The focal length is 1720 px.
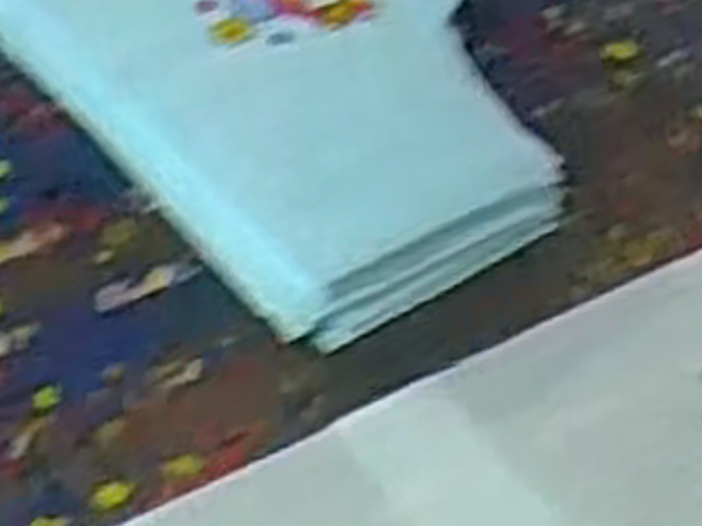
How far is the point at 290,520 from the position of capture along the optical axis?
0.638 m

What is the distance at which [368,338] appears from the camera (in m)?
0.702

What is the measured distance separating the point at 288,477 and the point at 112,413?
0.077 m

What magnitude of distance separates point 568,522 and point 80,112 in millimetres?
293

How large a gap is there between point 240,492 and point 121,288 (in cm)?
11.8

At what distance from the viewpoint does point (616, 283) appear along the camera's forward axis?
0.731m

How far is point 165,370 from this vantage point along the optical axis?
0.691 metres

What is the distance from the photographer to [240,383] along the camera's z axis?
0.685 meters

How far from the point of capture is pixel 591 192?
75.8cm

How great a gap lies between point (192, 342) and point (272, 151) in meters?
0.094

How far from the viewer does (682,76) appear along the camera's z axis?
2.696 ft

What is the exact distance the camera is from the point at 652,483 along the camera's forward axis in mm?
657

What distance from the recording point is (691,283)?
72.9 cm

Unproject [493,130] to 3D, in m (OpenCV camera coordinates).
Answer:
(0.062, -0.058, 0.756)

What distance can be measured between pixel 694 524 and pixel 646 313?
0.345ft

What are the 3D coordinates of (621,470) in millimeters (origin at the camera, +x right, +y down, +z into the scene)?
(102, 79, 660)

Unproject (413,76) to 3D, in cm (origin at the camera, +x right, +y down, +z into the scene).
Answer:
(2.8, -8.3, 76.6)
